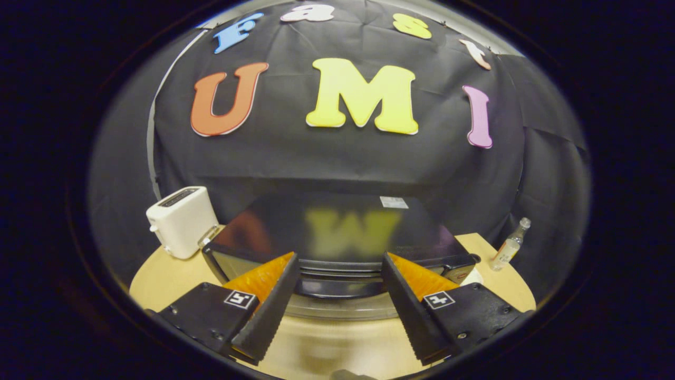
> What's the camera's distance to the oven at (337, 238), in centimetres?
19.8 cm from the camera.
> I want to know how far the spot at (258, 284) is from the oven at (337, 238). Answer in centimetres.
~12.2 cm
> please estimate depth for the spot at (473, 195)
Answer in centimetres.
Close to 56.2 cm.
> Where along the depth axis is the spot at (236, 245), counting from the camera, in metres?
It's about 0.160 m away.
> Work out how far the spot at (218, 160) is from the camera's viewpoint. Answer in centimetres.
I'd say 45.4 cm.
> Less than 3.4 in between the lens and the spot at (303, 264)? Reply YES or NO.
NO
